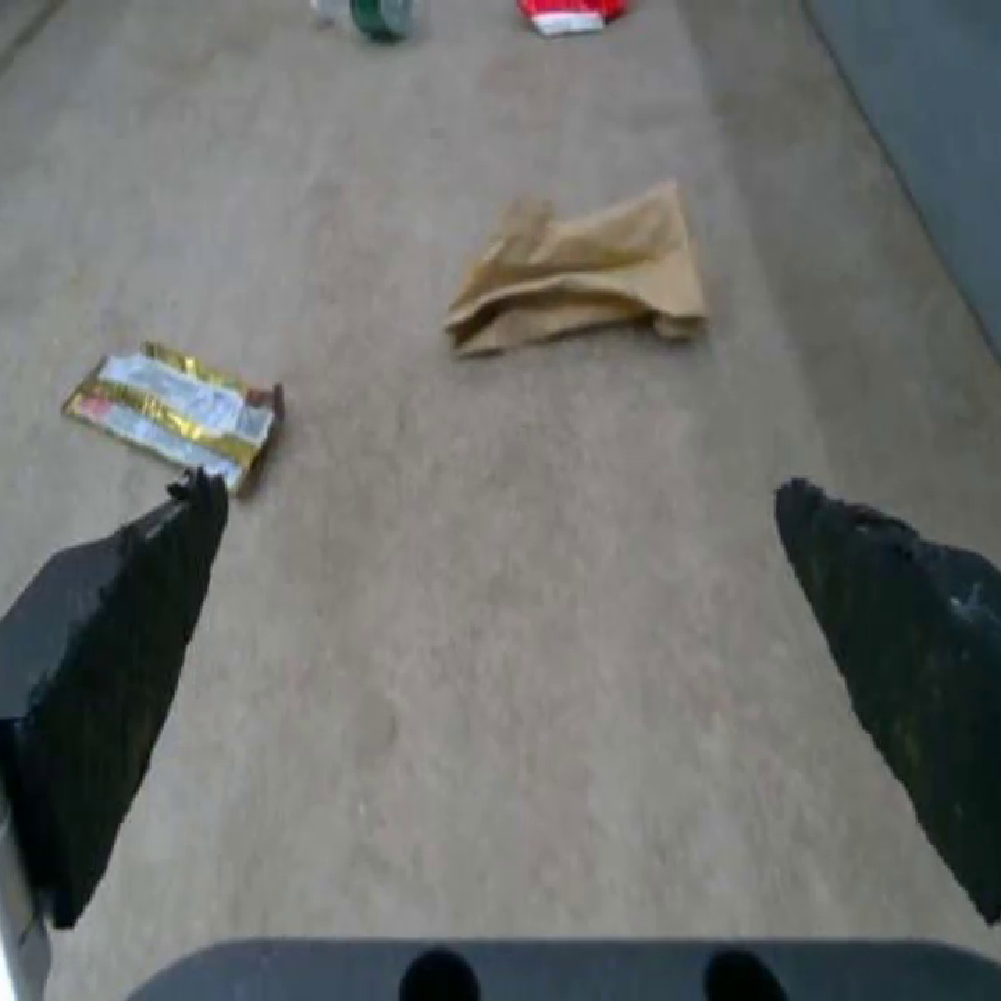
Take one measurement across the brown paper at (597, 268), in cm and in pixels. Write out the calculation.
True size ≈ 16.0 cm
Endpoints: (465, 284), (694, 258)
Size in pixels = √((694 - 465)² + (284 - 258)²) = 230 px
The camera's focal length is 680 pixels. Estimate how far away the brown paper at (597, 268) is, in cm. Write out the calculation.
Distance = focal length · true size / size in pixels = 680 · 16.0 / 230 = 47.3 cm
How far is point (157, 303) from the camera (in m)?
0.611
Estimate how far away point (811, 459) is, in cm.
41.7
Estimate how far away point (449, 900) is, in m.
0.315
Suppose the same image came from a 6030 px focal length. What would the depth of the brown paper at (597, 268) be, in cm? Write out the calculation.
Distance = focal length · true size / size in pixels = 6030 · 16.0 / 230 = 419.5 cm
